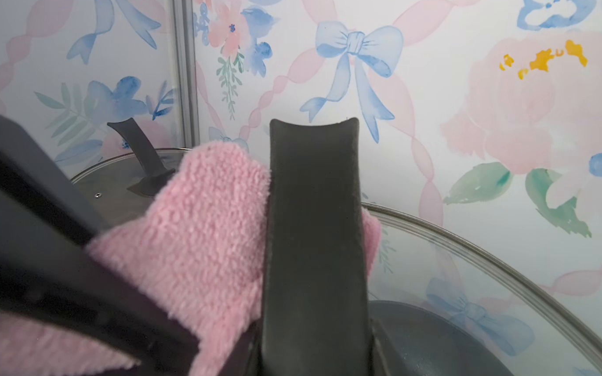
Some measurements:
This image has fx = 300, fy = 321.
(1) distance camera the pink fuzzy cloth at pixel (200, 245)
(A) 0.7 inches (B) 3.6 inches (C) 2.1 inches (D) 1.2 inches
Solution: (B)
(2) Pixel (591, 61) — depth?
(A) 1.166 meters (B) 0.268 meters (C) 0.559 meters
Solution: (B)
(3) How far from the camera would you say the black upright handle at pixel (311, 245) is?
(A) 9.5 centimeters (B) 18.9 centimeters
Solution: (A)
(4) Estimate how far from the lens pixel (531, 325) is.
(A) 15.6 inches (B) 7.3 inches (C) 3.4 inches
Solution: (A)
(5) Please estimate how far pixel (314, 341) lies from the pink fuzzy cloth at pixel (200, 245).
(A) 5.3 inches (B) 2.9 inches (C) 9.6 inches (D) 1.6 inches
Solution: (D)
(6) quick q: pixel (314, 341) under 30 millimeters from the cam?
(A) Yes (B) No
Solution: (B)
